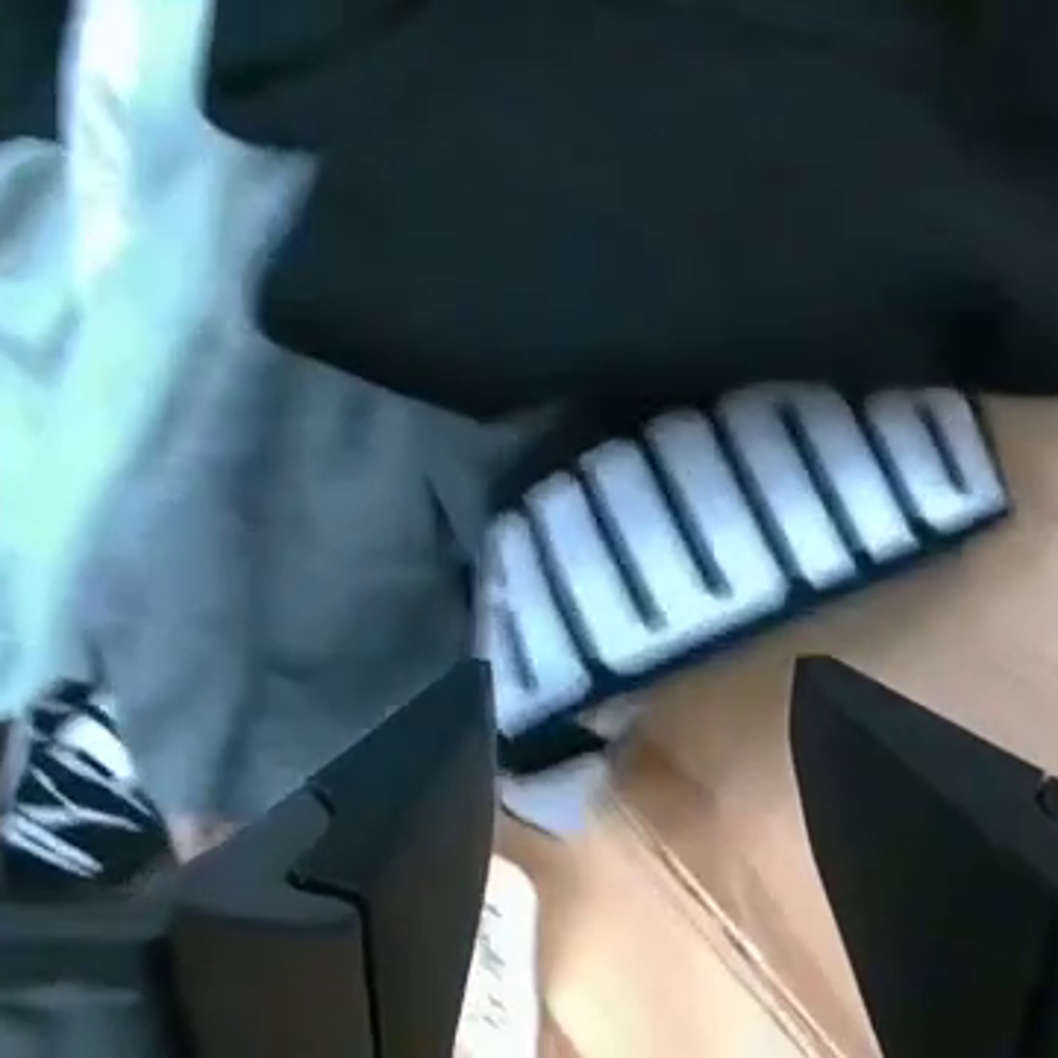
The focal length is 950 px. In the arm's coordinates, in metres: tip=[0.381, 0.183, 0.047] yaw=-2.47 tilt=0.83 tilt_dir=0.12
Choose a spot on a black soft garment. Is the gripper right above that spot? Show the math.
Black soft garment: pixel (662, 204)
Going straight down, the gripper lands at: (661, 692)
Error right in the image ≈ -0.001 m
Error up in the image ≈ 0.058 m
Image right, in the arm's axes = (cos(yaw), sin(yaw)) = (cos(-2.47), sin(-2.47)) = (-0.783, -0.622)
Image up, in the arm's axes = (-sin(yaw), cos(yaw)) = (0.622, -0.783)
Move = error right * image right + error up * image up = -0.001 * (-0.783, -0.622) + 0.058 * (0.622, -0.783) = (0.037, -0.045) m
Goal = tip + move = (0.381, 0.183) + (0.037, -0.045) = (0.418, 0.138) m
Length of the move = sqrt(0.037^2 + (-0.045)^2) = 0.058 m
Lined up (within 0.02 m)? 0.058 >= 0.02, so no
